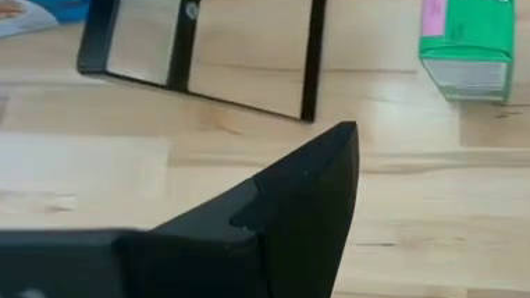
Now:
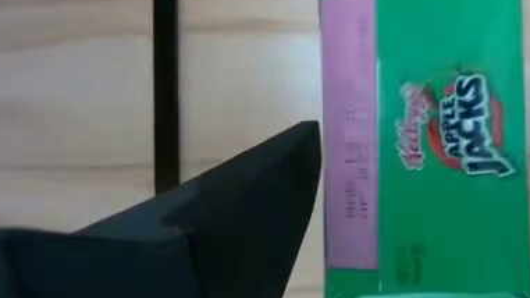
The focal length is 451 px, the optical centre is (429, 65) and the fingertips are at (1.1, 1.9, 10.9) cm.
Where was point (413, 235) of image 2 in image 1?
[460, 20]
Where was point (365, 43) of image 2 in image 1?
out of view
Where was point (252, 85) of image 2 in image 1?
[366, 24]
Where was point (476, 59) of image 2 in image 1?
out of view
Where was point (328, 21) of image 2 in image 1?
out of view
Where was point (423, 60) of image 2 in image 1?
out of view
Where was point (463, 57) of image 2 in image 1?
out of view
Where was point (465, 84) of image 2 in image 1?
out of view
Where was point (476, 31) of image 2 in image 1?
out of view
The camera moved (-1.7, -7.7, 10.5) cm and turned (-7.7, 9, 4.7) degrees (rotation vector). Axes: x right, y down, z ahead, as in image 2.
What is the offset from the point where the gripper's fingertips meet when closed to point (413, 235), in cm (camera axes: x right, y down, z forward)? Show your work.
Match in image 1: (460, 20)
Lens distortion: small
Without the rotation = (460, 20) rotated by (7.7, -9, -4.7) degrees = (382, -42)
Disparity in y = -42 - 235 = -277 px
Pixels from centre = -42 - 65 = -107 px
Depth = (focal length · move down - pixels from centre · move ahead) / disparity = (451 · (-7.7) - (-107) · 10.5) / (-277) = (-3472.7 - (-1123.5)) / (-277) = -2349.2 / (-277) = 8.5 cm
Right of the camera = (x - centre x) · depth / focal length = (413 - 429) · 8.5 / 451 = -0.3 cm
Down from the camera = (y - centre y) · depth / focal length = (235 - 65) · 8.5 / 451 = 3.2 cm
Offset = (right, down, depth) - fingertips = (-0.3, 3.2, 8.5) - (1.1, 1.9, 10.9) = (-1.4, 1.3, -2.4) cm
If I closed now, would that point be between the fingertips? maybe
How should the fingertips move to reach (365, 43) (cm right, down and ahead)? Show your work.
Match in image 1: out of view, so can't triangulate
Depth ≈ 9.0 cm
Right of the camera = (x - centre x) · depth / focal length = (365 - 429) · 9.0 / 451 = -1.3 cm
Down from the camera = (y - centre y) · depth / focal length = (43 - 65) · 9.0 / 451 = -0.4 cm
Offset = (right, down, depth) - fingertips = (-1.3, -0.4, 9.0) - (1.1, 1.9, 10.9) = (-2.4, -2.3, -1.9) cm
If I closed now, would that point be between the fingertips? no
